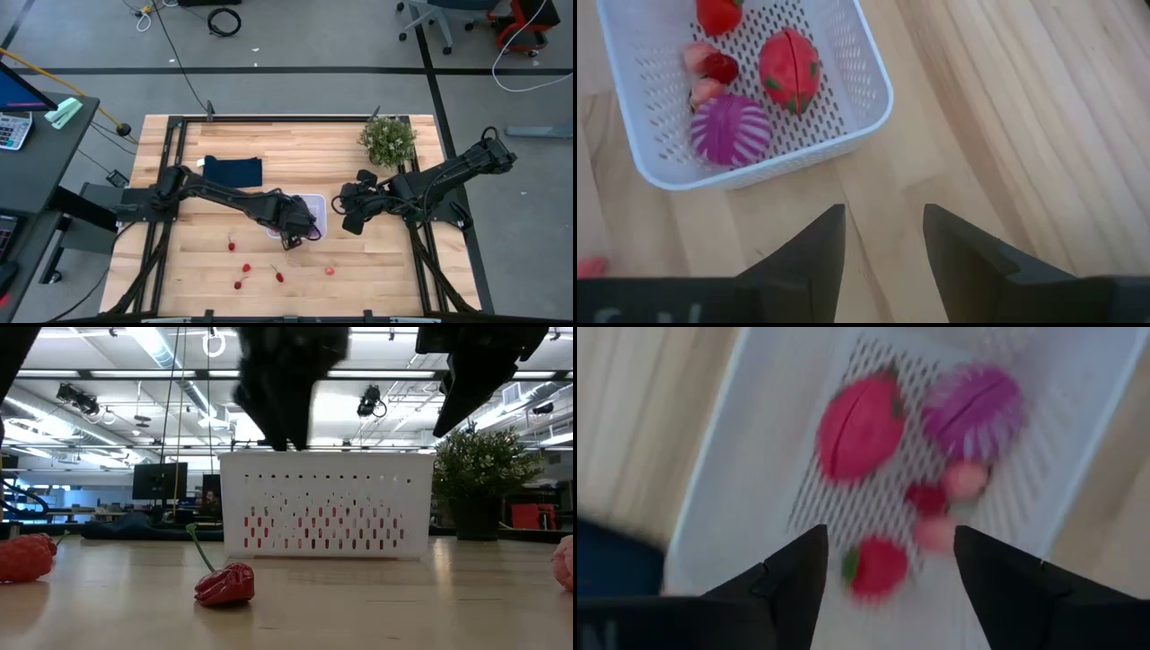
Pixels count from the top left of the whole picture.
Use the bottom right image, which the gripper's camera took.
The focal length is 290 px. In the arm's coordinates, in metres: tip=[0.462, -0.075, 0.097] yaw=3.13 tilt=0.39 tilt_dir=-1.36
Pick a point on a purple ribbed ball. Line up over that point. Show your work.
Purple ribbed ball: at (976, 408)
Going straight down, the gripper lands at: (893, 520)
Gap right in the picture ≈ 0.049 m
Gap up in the picture ≈ 0.068 m
Picture right, in the arm's axes = (cos(yaw), sin(yaw)) = (cos(3.13), sin(3.13)) = (-1.000, 0.012)
Picture up, in the arm's axes = (-sin(yaw), cos(yaw)) = (-0.012, -1.000)
Move = gap right * picture right + gap up * picture up = 0.049 * (-1.000, 0.012) + 0.068 * (-0.012, -1.000) = (-0.050, -0.067) m
New position = tip + move = (0.462, -0.075) + (-0.050, -0.067) = (0.412, -0.142) m
Distance to move = sqrt((-0.050)^2 + (-0.067)^2) = 0.084 m
Lined up already (within 0.02 m)? 0.084 >= 0.02, so no
